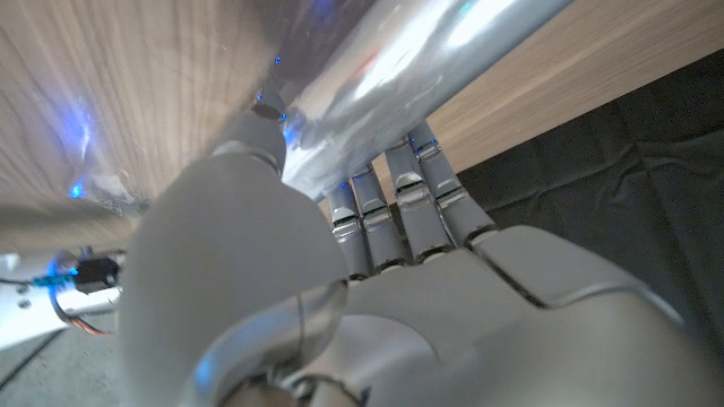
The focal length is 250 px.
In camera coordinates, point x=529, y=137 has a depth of 15.1 inches.
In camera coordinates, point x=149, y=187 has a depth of 10.4 inches.
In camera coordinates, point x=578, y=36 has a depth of 7.9 inches.
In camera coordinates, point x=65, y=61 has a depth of 5.0 inches.
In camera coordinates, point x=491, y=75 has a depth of 8.7 inches.
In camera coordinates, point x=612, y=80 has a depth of 10.9 inches.
